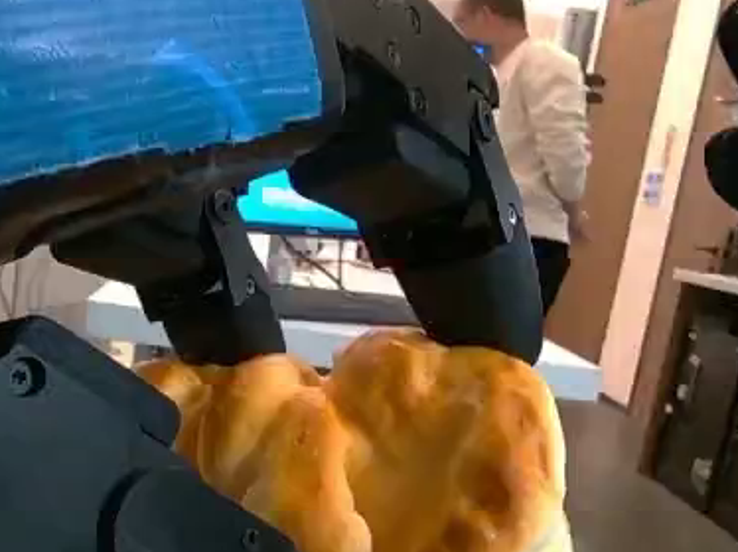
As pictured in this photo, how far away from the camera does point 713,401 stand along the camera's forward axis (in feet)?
8.543

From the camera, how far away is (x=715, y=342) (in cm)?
267.0

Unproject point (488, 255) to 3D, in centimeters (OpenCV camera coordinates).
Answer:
(2.3, -0.4, 15.8)

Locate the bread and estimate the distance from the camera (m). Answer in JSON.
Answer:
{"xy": [405, 497], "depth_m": 0.136}

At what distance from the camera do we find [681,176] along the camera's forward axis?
321.5 cm

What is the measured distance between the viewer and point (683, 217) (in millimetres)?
3140

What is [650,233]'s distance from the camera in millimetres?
3343

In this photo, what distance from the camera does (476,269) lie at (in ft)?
0.519

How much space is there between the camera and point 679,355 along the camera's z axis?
9.209 ft

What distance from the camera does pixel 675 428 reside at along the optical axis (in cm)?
274.4
